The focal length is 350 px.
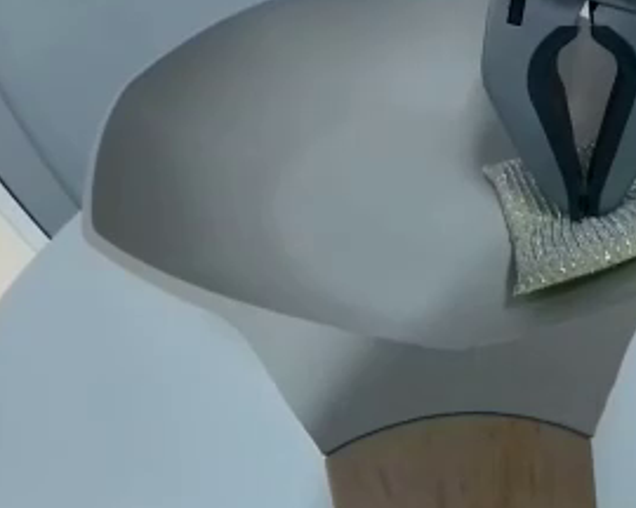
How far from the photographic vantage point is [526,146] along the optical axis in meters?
0.156

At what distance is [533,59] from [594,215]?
0.081 metres

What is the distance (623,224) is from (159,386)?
0.247 meters

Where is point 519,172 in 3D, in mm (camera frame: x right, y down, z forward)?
(115, -56, 199)

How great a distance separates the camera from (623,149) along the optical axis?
0.127 meters

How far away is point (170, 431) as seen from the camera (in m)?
0.167

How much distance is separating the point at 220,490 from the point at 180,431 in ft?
0.121

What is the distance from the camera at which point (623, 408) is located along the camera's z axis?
0.398 ft

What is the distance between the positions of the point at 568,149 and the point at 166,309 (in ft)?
0.745

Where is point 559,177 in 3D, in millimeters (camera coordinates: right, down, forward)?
(110, -45, 152)

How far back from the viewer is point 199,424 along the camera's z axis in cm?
16.5

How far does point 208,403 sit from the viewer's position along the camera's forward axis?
17.0 cm

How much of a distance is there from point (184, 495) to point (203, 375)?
5.8cm

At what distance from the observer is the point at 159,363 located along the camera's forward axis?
194 millimetres

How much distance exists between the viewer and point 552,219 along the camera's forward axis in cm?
16.5

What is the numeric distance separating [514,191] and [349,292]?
0.112 m

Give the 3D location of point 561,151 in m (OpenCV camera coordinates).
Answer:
(0.107, -0.056, 0.147)

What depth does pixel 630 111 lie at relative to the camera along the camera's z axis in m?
0.120
